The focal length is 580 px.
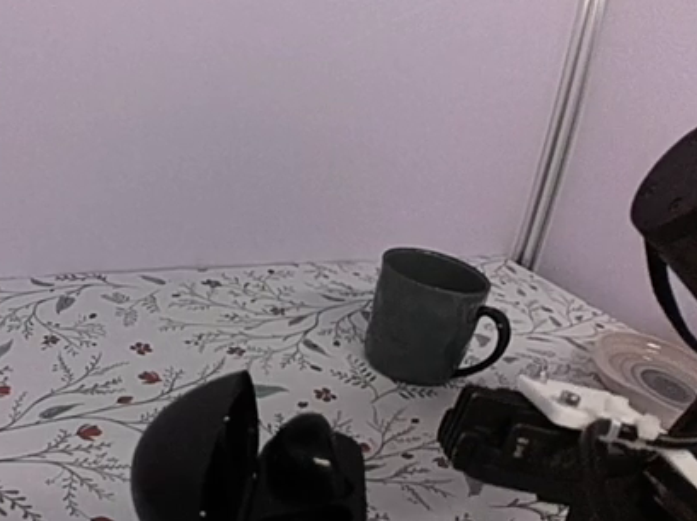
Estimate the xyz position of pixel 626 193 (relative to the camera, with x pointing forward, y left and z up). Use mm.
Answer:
(763, -395, 99)

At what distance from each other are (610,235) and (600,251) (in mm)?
28

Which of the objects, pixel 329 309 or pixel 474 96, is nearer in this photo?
pixel 329 309

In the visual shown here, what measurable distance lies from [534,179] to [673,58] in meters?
0.284

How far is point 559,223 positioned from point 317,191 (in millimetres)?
425

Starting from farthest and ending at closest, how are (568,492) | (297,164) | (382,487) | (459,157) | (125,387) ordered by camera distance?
(459,157) > (297,164) > (125,387) > (382,487) > (568,492)

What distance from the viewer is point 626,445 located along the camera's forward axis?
16.7cm

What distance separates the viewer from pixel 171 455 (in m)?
0.084

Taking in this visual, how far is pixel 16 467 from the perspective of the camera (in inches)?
10.53

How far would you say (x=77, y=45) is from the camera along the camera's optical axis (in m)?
0.428

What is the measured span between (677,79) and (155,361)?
0.729 meters

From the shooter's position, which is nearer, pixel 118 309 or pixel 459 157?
pixel 118 309

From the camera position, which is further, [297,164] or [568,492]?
[297,164]

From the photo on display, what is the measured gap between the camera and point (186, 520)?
76 mm

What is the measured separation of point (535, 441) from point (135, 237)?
459 mm

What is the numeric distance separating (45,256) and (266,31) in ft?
0.972

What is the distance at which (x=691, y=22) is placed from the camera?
0.658m

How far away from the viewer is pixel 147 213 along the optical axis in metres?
0.528

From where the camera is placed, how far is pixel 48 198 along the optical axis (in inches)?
18.28

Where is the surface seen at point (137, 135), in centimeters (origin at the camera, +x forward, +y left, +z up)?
(49.2, 18.8, 11.5)

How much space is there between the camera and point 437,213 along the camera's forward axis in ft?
2.495

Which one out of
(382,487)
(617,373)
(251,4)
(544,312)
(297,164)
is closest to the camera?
(382,487)

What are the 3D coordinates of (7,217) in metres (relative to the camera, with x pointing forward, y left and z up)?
(0.446, 0.296, 0.042)
